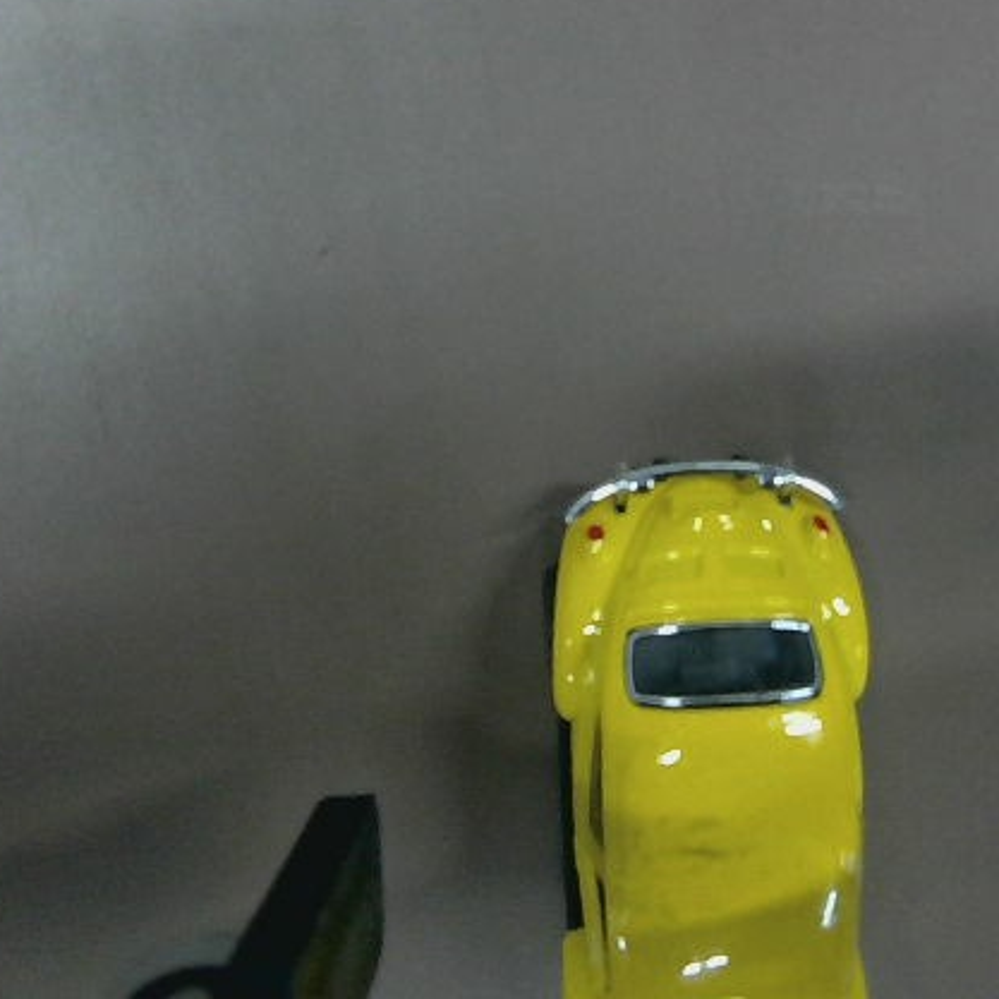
[INFO] lens-to-car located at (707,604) distance: 15.5 cm
[INFO] in-plane offset from the gripper's centerline to the car: 0.0 cm to the left, 3.3 cm up
